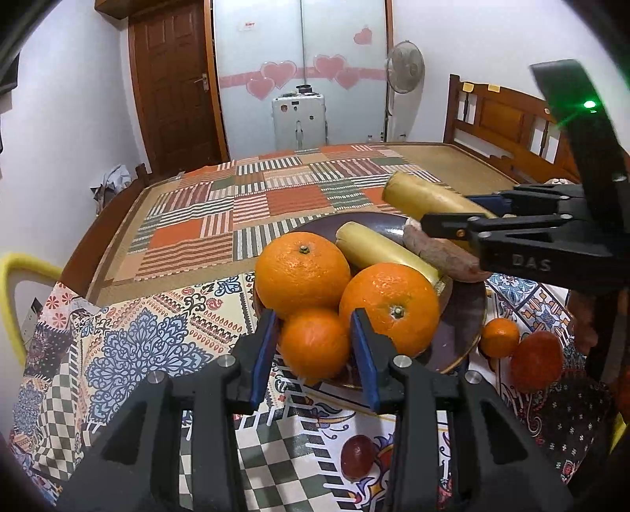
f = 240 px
the point at (162, 266) camera depth - 53.0 cm
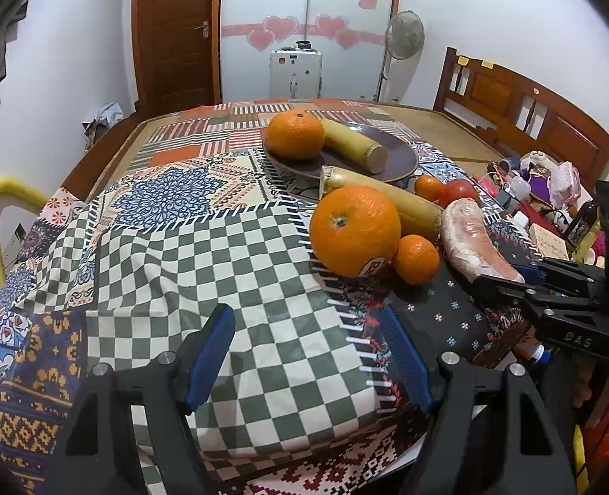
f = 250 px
the point at (111, 151) camera depth - 69.8 cm
